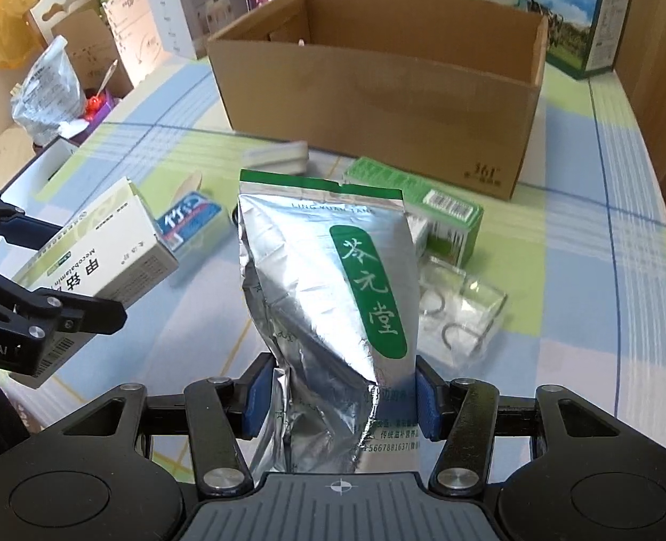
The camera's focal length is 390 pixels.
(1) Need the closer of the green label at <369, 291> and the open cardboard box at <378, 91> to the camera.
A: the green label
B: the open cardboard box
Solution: A
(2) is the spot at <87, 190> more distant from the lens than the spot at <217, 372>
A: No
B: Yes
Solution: B
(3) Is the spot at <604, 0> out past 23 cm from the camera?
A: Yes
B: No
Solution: A
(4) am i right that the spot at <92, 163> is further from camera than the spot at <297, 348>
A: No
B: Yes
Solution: B
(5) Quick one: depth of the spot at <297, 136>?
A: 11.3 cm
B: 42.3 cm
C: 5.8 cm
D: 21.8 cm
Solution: B
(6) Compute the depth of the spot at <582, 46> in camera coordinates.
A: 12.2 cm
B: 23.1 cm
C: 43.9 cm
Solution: C
